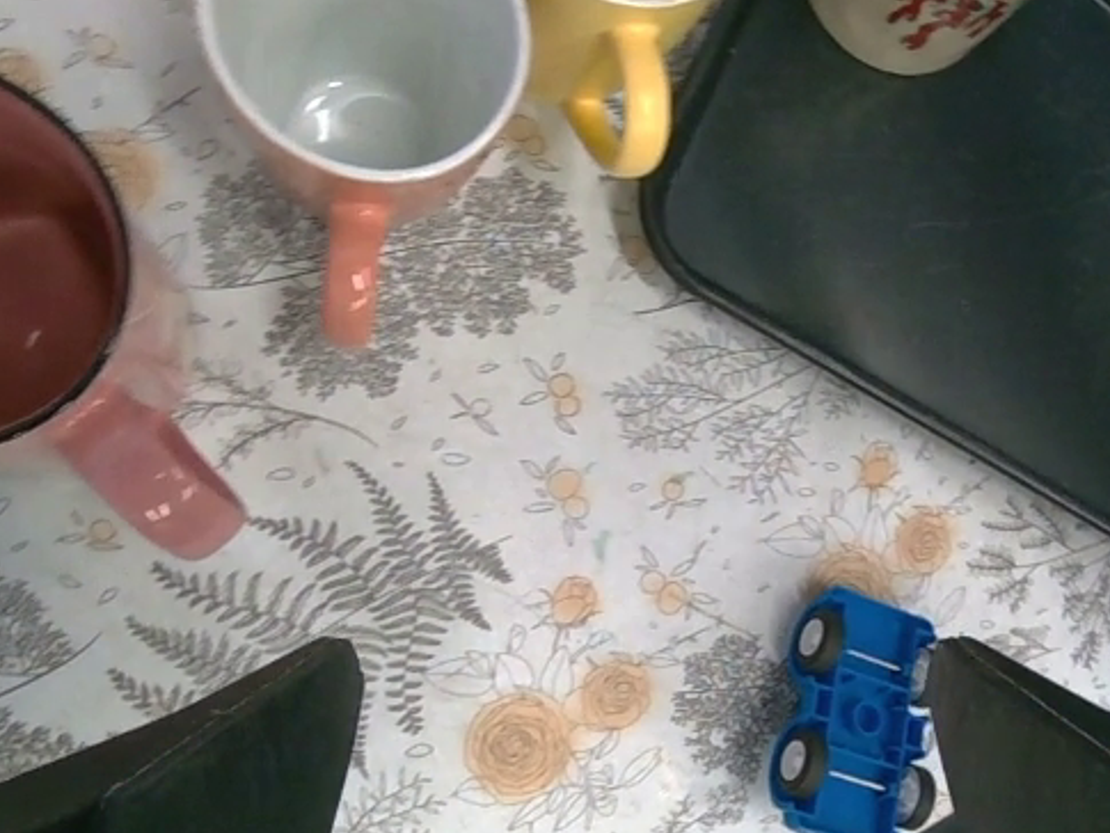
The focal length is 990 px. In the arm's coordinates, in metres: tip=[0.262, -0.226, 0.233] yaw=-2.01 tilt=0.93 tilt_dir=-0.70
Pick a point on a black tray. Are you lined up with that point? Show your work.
Black tray: pixel (1060, 236)
Going straight down, the gripper lands at: (455, 583)
Offset right in the picture ~ 0.266 m
Offset up in the picture ~ 0.151 m
Picture right, in the arm's axes = (cos(yaw), sin(yaw)) = (cos(-2.01), sin(-2.01)) = (-0.425, -0.905)
Picture up, in the arm's axes = (-sin(yaw), cos(yaw)) = (0.905, -0.425)
Move = offset right * picture right + offset up * picture up = 0.266 * (-0.425, -0.905) + 0.151 * (0.905, -0.425) = (0.024, -0.305) m
Target = tip + move = (0.262, -0.226) + (0.024, -0.305) = (0.286, -0.531) m
Length of the move = sqrt(0.024**2 + (-0.305)**2) = 0.306 m
Lined up (within 0.02 m)? 0.306 >= 0.02, so no
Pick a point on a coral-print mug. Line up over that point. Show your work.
Coral-print mug: pixel (905, 14)
Going straight down, the gripper lands at: (455, 583)
Offset right in the picture ~ 0.161 m
Offset up in the picture ~ 0.215 m
Picture right, in the arm's axes = (cos(yaw), sin(yaw)) = (cos(-2.01), sin(-2.01)) = (-0.425, -0.905)
Picture up, in the arm's axes = (-sin(yaw), cos(yaw)) = (0.905, -0.425)
Move = offset right * picture right + offset up * picture up = 0.161 * (-0.425, -0.905) + 0.215 * (0.905, -0.425) = (0.126, -0.237) m
Target = tip + move = (0.262, -0.226) + (0.126, -0.237) = (0.388, -0.463) m
Length of the move = sqrt(0.126**2 + (-0.237)**2) = 0.268 m
Lined up before the move (within 0.02 m)? 0.268 >= 0.02, so no
